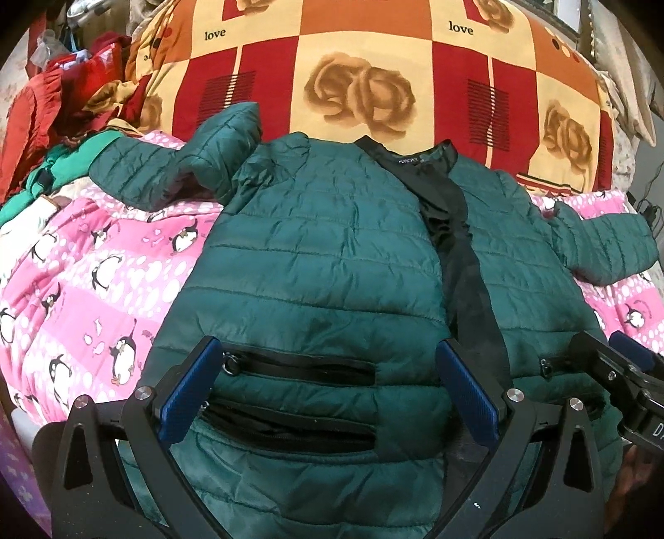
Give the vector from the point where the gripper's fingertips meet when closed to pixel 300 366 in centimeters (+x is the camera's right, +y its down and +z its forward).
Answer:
(-1.7, 2.4, 2.1)

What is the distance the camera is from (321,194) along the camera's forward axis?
0.268m

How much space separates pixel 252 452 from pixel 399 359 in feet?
0.353

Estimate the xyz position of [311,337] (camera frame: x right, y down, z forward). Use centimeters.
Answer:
(-1.1, 4.3, 16.4)

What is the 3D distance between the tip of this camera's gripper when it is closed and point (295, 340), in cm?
3.9

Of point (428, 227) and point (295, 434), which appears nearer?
point (295, 434)

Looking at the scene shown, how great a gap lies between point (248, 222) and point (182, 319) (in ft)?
0.354

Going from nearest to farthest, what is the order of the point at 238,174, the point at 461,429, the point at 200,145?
the point at 461,429, the point at 200,145, the point at 238,174

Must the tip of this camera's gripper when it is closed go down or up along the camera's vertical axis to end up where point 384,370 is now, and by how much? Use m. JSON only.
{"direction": "down", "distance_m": 0.027}

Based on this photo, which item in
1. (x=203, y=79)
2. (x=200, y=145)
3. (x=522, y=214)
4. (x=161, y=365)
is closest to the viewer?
(x=161, y=365)

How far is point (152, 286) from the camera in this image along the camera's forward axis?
20.2 centimetres

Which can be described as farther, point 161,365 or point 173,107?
point 173,107

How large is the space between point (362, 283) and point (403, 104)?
375 mm

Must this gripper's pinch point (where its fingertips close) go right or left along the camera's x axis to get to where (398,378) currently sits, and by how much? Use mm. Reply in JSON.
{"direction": "right", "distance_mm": 44}

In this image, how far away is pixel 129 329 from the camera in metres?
0.175

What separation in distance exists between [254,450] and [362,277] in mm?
144

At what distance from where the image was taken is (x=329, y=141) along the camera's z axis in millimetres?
409

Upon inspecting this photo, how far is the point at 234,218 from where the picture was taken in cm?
22.9

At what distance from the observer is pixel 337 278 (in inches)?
7.66

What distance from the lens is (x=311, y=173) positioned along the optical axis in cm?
30.0

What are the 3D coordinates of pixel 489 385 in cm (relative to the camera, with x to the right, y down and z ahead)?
(5.5, 3.9, 6.9)

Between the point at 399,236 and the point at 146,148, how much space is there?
0.441 meters

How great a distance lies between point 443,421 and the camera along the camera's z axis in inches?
4.93

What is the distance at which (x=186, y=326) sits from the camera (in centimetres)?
15.8

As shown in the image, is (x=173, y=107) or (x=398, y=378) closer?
(x=398, y=378)

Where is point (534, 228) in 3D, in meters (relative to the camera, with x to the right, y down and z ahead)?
(0.302, -0.064, 0.282)

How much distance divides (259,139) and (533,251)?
373mm
